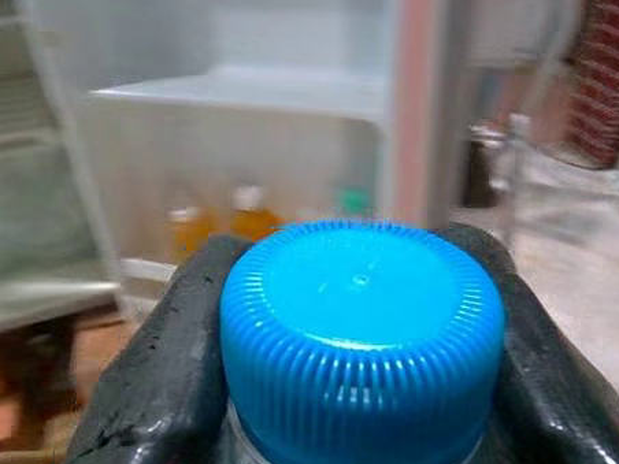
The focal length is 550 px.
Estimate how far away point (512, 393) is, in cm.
6.1
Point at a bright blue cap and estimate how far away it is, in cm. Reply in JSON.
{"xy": [360, 327], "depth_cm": 6.0}
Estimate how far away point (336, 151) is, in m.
0.57
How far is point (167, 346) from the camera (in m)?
0.06
